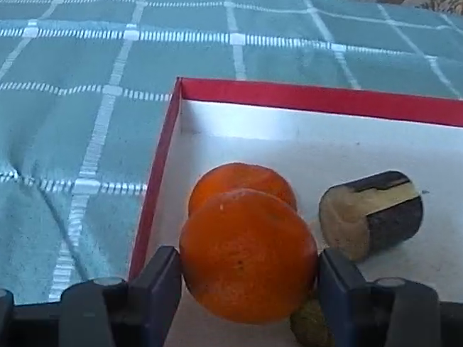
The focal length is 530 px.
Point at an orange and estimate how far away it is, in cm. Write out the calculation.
Position in the image: (248, 252)
Edge pixels: (248, 189), (248, 323)
Apparent span = 323 - 189 = 134 px
Real span ≈ 3.7 cm
Depth = focal length · real span / apparent span = 530 · 3.7 / 134 = 14.6 cm
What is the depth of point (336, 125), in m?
0.310
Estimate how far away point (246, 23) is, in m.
0.492
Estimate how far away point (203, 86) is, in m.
0.299
